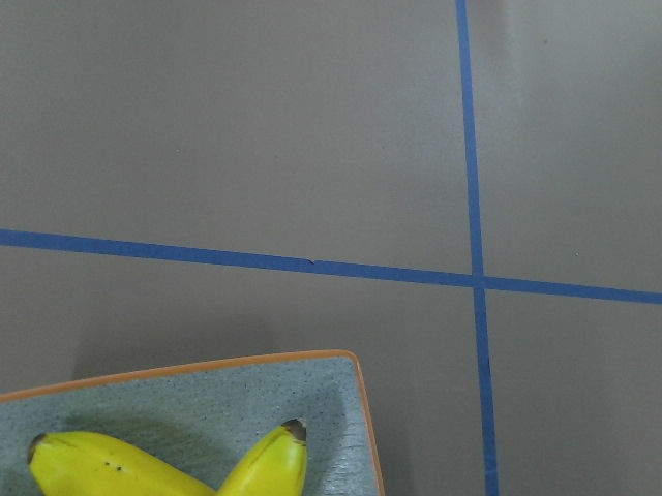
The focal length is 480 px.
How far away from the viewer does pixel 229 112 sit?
36.1 cm

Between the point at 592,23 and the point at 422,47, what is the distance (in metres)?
0.208

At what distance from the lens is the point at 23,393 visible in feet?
0.747

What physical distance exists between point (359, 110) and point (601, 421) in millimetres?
313

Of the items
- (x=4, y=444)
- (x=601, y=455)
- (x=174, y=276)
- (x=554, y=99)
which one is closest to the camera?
(x=4, y=444)

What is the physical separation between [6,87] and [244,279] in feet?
0.678

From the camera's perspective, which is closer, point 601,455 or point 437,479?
point 437,479

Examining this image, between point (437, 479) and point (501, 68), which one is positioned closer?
point (437, 479)

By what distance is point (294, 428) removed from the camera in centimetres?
22.5

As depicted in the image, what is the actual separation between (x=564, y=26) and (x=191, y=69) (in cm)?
37.1

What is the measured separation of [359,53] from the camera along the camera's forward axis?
0.406 m

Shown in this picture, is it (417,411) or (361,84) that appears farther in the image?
(361,84)

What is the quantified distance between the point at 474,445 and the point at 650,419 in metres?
0.163

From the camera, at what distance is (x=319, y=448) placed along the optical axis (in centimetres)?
26.4

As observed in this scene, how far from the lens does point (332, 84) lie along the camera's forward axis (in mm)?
391

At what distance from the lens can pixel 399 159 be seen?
1.277 ft

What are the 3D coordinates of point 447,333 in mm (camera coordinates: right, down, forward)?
(87, 63, 361)

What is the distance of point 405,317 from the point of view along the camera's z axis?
0.355 m

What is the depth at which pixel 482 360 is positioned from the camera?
363mm

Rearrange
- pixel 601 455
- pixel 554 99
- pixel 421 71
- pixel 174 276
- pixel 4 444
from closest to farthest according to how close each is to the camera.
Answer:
pixel 4 444, pixel 174 276, pixel 601 455, pixel 421 71, pixel 554 99

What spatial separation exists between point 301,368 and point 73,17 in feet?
0.994

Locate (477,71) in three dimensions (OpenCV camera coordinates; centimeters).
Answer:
(13.3, -16.2, 43.5)

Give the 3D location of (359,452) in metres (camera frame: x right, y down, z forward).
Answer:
(0.016, 0.111, 0.264)
